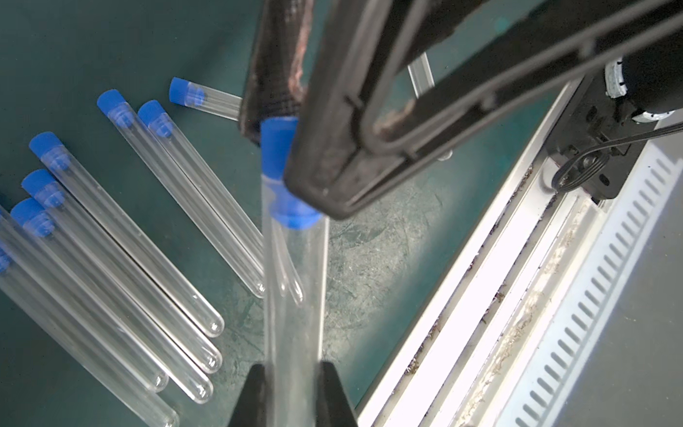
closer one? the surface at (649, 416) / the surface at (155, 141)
The surface at (155, 141).
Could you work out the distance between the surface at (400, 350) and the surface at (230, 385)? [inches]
4.6 inches.
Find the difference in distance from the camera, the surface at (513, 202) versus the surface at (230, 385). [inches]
3.2 inches.
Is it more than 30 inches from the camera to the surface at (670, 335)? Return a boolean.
False
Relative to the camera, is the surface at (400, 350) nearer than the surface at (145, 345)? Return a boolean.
False
